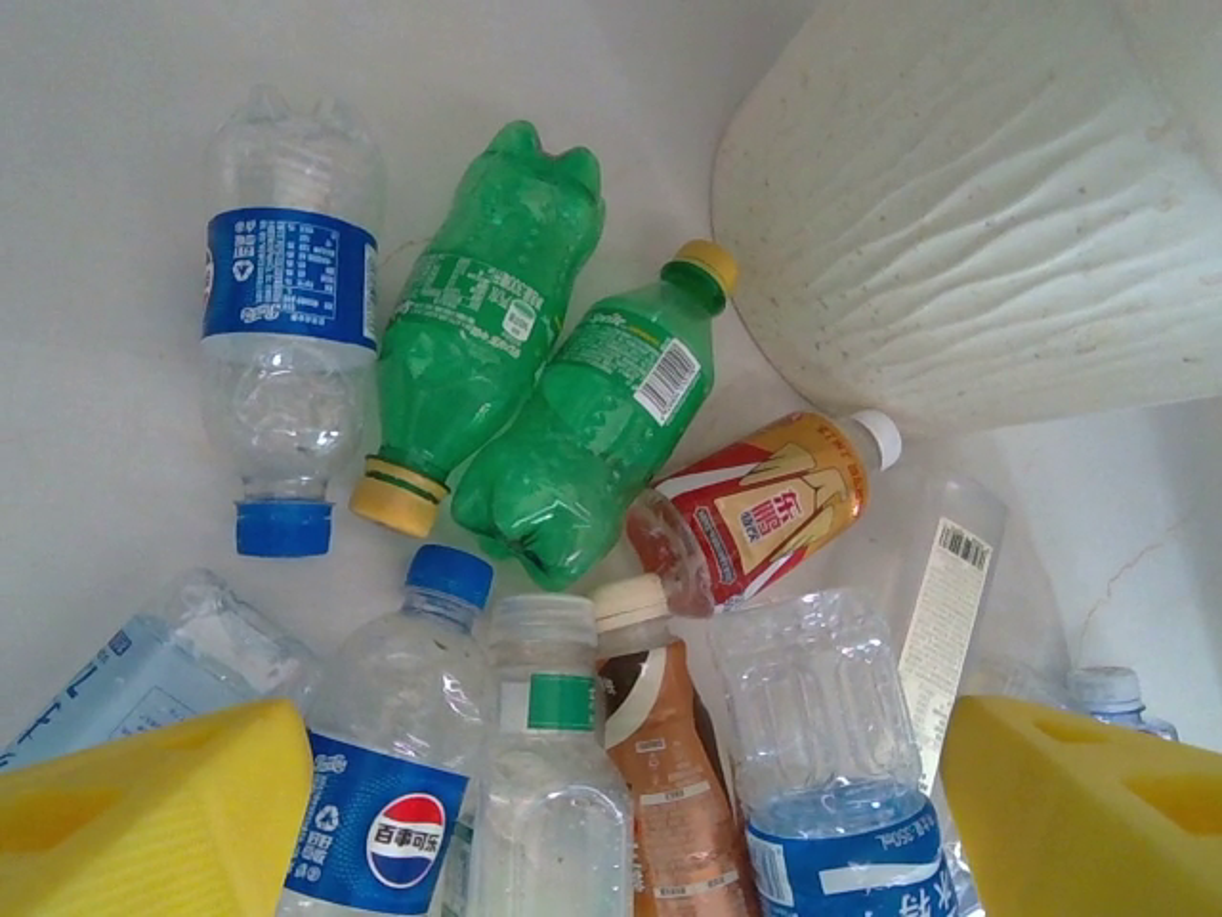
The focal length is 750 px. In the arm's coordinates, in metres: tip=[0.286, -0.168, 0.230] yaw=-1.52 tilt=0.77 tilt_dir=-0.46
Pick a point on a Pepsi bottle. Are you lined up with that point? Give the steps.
Pepsi bottle: pixel (392, 767)
Spot straight below the gripper: (403, 664)
Gap right in the image ~ -0.004 m
Gap up in the image ~ -0.030 m
Image right, in the arm's axes = (cos(yaw), sin(yaw)) = (cos(-1.52), sin(-1.52)) = (0.051, -0.999)
Image up, in the arm's axes = (-sin(yaw), cos(yaw)) = (0.999, 0.051)
Move = gap right * image right + gap up * image up = -0.004 * (0.051, -0.999) + (-0.030) * (0.999, 0.051) = (-0.030, 0.002) m
Target = tip + move = (0.286, -0.168) + (-0.030, 0.002) = (0.256, -0.166) m
Distance to move = sqrt((-0.030)**2 + 0.002**2) = 0.030 m
Lined up (within 0.02 m)? 0.030 >= 0.02, so no
